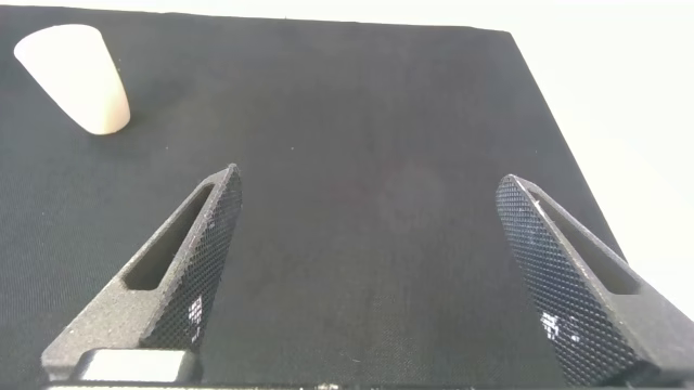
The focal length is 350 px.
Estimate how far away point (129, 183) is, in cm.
38.0
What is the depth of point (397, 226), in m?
0.361
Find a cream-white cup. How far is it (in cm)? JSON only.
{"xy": [63, 55], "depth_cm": 37.0}
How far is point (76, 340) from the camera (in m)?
0.072
